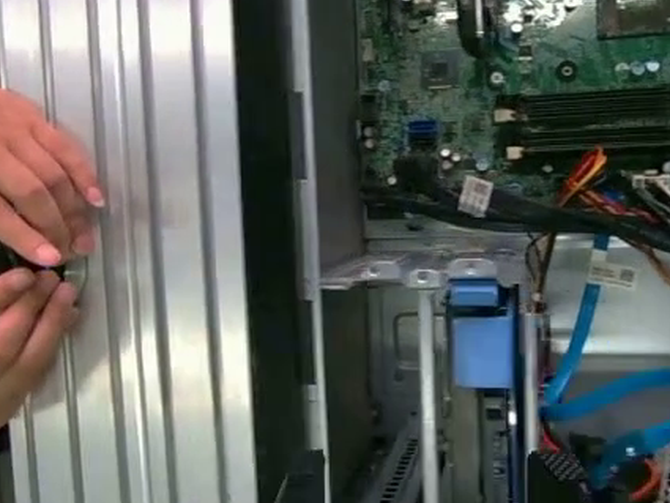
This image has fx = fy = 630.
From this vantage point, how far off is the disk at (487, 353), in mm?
226 millimeters.
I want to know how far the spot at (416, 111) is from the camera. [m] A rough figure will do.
0.36 meters.
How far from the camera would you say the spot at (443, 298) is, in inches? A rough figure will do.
9 inches.
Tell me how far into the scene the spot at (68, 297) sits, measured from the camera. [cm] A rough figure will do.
44 centimeters.
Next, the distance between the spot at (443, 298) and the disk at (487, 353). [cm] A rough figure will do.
3 centimeters.
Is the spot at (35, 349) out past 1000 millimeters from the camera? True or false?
False.
